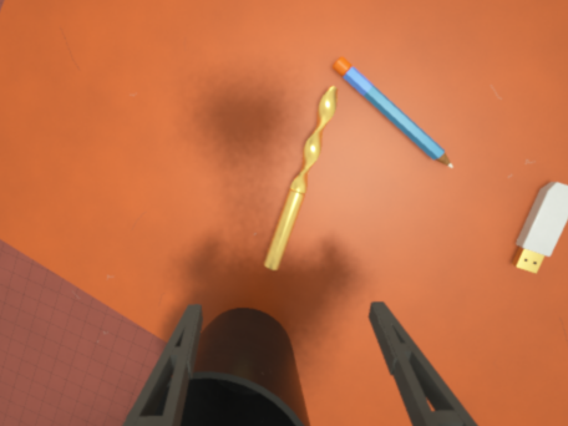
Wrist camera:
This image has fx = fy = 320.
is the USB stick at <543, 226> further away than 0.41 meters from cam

no

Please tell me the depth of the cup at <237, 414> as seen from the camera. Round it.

about 22 centimeters

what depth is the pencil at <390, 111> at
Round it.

about 19 centimeters

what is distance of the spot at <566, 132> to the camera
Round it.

about 19 centimeters

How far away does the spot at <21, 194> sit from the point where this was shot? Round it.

about 22 centimeters

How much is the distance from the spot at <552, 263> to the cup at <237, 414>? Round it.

about 22 centimeters

